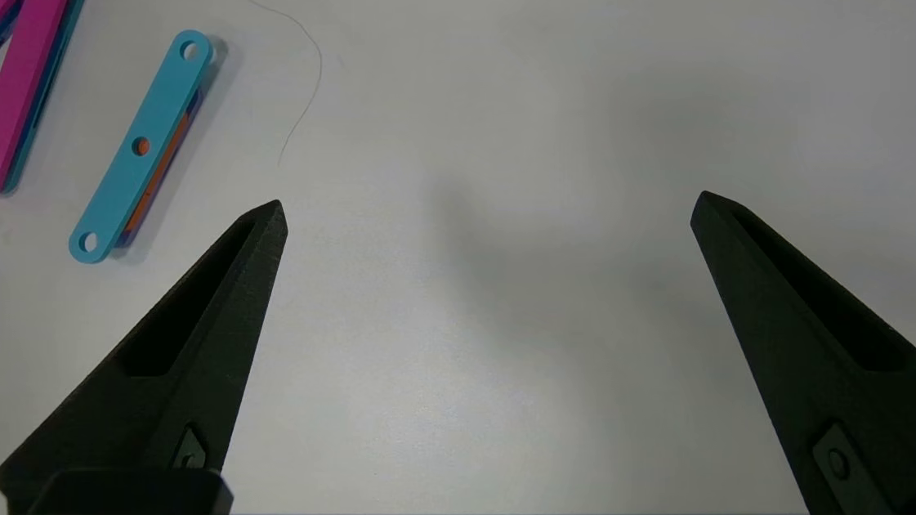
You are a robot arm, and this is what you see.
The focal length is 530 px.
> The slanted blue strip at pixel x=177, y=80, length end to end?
11.7 cm.
